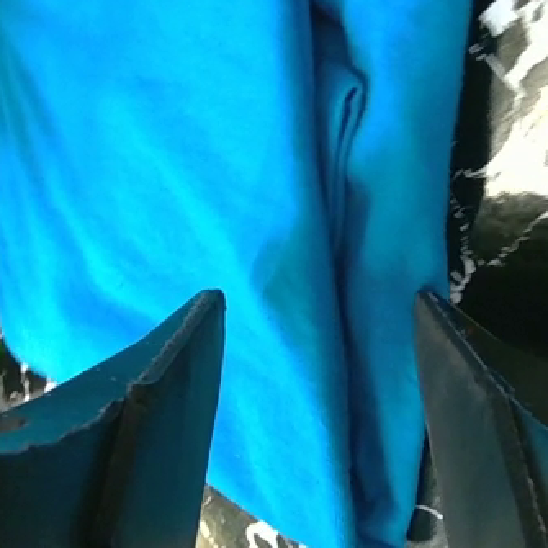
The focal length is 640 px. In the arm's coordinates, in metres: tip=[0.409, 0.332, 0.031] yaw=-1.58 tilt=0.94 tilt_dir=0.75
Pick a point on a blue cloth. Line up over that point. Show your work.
Blue cloth: at (215, 10)
Where the gripper would land: (317, 304)
Gap right in the picture ≈ -0.027 m
Gap up in the picture ≈ 0.067 m
Picture right, in the arm's axes = (cos(yaw), sin(yaw)) = (cos(-1.58), sin(-1.58)) = (-0.009, -1.000)
Picture up, in the arm's axes = (-sin(yaw), cos(yaw)) = (1.000, -0.009)
Move = gap right × picture right + gap up × picture up = -0.027 × (-0.009, -1.000) + 0.067 × (1.000, -0.009) = (0.067, 0.026) m
Target = tip + move = (0.409, 0.332) + (0.067, 0.026) = (0.476, 0.358) m
Length of the move = √(0.067² + 0.026²) = 0.072 m
Lined up to begin with (within 0.02 m)? 0.072 ≥ 0.02, so no
